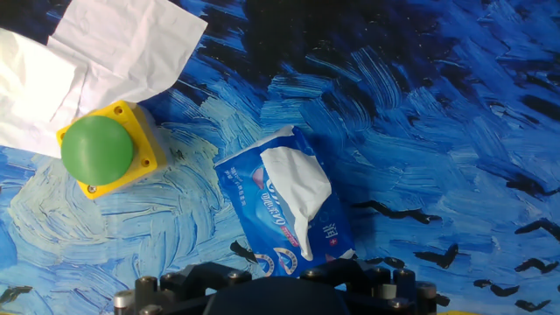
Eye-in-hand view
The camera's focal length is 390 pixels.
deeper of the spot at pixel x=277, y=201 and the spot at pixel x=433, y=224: the spot at pixel x=433, y=224
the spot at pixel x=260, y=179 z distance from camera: 370 mm
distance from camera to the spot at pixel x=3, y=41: 414 mm
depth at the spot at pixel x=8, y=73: 415 mm
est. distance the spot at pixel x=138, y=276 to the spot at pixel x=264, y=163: 189 mm
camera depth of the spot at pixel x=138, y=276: 421 mm
